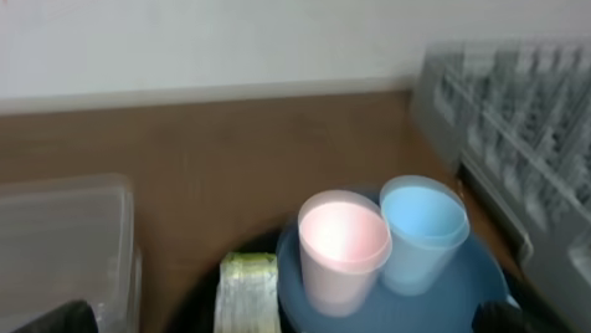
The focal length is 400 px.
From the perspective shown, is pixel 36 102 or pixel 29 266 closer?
pixel 29 266

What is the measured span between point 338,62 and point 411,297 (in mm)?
408

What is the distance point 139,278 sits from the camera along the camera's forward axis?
37.9cm

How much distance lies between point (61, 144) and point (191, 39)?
231 millimetres

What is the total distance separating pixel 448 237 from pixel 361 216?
0.074 metres

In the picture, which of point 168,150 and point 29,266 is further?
point 168,150

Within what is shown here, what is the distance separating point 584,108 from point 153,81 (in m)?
0.666

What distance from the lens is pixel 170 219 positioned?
0.448 meters

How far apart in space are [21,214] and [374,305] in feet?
1.061

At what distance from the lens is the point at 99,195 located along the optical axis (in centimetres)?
34.3

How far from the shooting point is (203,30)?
58.2 cm

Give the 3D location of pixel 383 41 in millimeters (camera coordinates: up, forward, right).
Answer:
(201, 658, 141)

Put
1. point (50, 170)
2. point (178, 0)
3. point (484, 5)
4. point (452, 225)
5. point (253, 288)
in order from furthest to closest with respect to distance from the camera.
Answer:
point (484, 5) → point (178, 0) → point (50, 170) → point (452, 225) → point (253, 288)

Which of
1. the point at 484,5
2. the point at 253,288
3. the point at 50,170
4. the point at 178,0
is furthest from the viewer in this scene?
the point at 484,5

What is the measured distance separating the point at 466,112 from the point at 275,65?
29.4cm

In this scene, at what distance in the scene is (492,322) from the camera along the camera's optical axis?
9.0cm

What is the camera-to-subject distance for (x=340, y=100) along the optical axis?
66.6 cm

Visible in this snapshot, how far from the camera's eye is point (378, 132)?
23.76 inches

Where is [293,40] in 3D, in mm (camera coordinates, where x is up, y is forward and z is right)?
(193, 624, -3)

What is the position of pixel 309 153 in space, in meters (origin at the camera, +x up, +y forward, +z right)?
(0.018, 0.554, 0.019)

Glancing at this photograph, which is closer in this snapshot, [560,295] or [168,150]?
[560,295]

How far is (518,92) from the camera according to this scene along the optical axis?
655 millimetres

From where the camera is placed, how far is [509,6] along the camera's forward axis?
671 mm
